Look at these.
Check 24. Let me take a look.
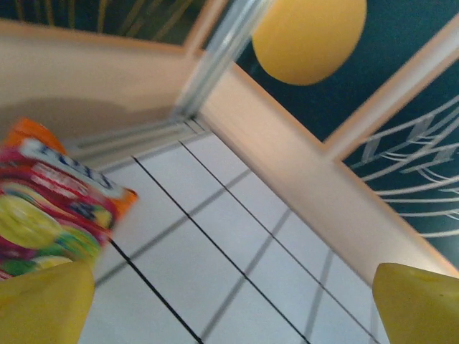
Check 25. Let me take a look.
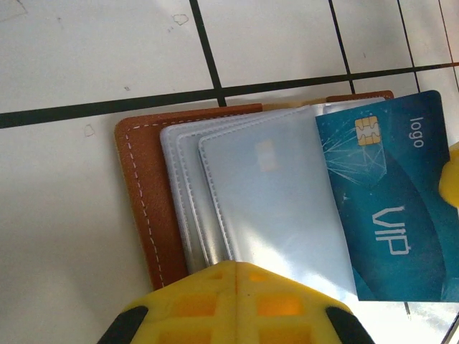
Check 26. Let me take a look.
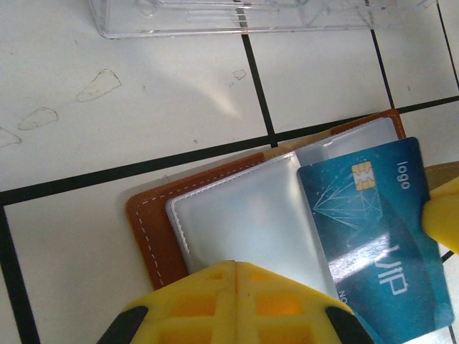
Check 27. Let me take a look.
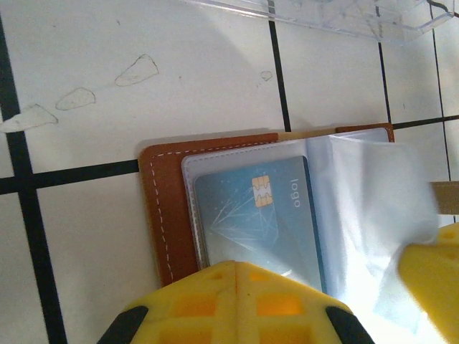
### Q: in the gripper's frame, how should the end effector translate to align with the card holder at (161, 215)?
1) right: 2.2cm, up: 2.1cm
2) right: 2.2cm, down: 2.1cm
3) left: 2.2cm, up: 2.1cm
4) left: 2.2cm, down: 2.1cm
3

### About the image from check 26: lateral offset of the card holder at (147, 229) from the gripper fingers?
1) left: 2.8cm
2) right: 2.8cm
1

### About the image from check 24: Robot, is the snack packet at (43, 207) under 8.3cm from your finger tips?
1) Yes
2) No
2

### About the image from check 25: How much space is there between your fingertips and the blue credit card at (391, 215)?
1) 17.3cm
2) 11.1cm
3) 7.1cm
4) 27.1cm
3

